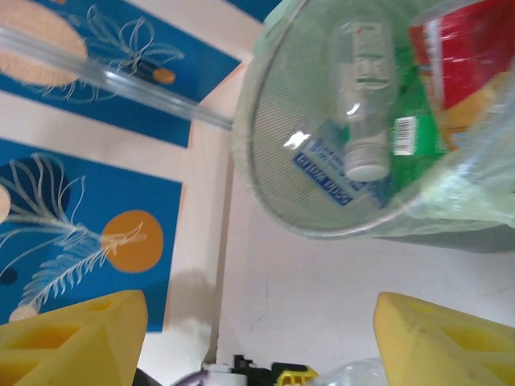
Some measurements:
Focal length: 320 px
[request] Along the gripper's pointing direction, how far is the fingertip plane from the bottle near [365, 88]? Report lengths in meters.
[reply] 0.233 meters more.
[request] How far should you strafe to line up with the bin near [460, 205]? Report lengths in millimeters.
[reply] Looks like 108 millimeters to the right.
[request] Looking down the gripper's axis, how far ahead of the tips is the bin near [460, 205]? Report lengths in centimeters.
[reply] 8.0 centimeters in the pointing direction.
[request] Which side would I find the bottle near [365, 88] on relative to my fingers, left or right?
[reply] It's right for the bottle near [365, 88].
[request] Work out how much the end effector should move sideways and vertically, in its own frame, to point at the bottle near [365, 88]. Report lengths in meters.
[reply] Move the gripper 0.097 meters to the right and 0.028 meters up.
